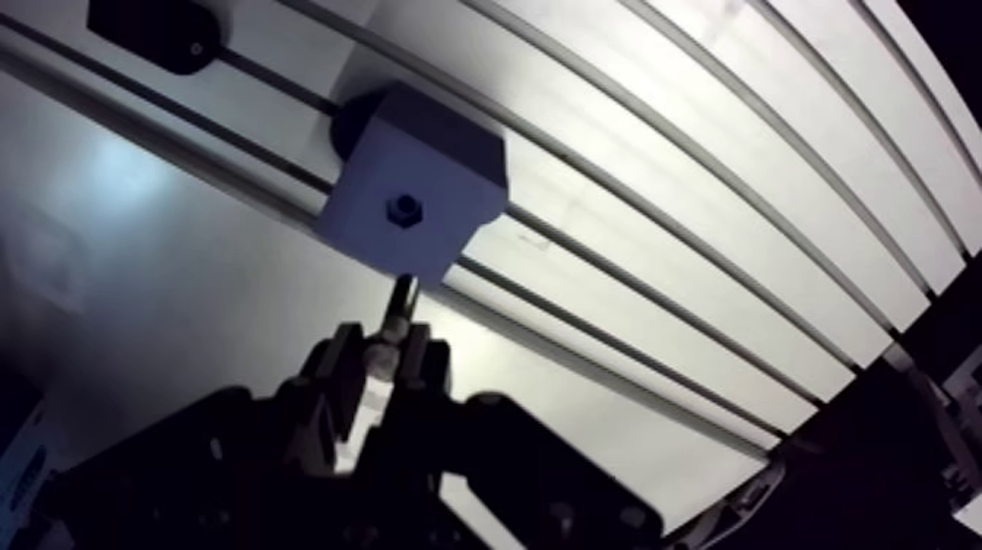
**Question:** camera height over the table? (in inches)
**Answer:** It's 12.5 inches up.

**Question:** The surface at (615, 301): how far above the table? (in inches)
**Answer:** Its height is 0.0 inches.

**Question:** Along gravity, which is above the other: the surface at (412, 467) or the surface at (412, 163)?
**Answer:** The surface at (412, 467) is higher.

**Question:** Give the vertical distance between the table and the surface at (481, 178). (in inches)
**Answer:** Its height is 2.6 inches.

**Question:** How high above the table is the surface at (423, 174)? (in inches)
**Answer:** Its height is 2.6 inches.

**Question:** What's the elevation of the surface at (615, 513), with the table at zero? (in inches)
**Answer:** It's 10.3 inches up.

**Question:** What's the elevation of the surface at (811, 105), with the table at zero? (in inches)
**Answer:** Its height is 0.0 inches.

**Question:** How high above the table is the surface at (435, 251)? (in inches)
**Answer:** It's 2.6 inches up.

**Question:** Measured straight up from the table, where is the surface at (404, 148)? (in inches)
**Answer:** It's 2.6 inches up.

